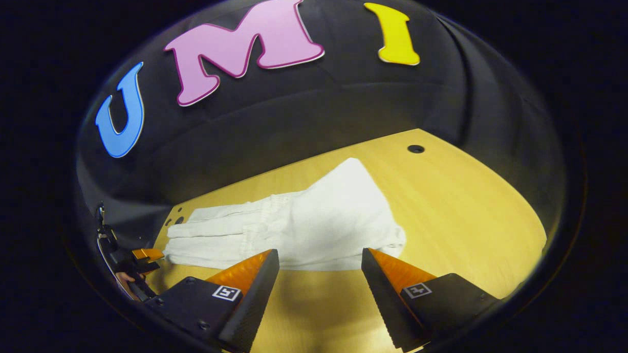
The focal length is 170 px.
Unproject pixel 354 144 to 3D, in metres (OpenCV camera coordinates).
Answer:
(0.138, -0.128, 0.542)

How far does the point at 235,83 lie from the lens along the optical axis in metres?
0.278

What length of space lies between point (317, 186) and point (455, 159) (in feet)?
1.381

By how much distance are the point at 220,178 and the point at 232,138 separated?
0.182 metres

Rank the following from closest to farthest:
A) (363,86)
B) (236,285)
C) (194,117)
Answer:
(236,285) → (194,117) → (363,86)

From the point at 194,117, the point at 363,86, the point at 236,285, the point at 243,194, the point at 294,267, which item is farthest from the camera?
the point at 243,194

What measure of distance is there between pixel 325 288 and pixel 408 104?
62.5 centimetres

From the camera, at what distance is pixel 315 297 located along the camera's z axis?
0.606ft

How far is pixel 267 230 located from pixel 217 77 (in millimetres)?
391

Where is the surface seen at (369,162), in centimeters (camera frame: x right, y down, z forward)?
(15.9, -4.7, 45.2)

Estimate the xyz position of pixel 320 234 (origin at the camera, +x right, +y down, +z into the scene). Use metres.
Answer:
(0.010, 0.108, 0.254)

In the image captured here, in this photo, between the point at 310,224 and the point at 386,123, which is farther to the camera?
the point at 386,123

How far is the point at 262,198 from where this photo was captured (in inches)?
16.74

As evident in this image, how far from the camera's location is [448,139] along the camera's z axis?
52.4 centimetres

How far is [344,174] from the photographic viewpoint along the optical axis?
31.6 cm

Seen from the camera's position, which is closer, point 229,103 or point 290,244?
point 290,244

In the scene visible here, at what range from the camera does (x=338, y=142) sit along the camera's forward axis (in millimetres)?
519

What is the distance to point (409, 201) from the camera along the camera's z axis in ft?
0.965

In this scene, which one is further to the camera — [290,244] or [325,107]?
[325,107]

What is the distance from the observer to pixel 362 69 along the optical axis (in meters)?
0.327

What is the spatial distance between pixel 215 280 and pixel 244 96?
0.386 metres

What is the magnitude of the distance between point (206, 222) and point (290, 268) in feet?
0.945

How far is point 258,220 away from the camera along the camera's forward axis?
328 mm
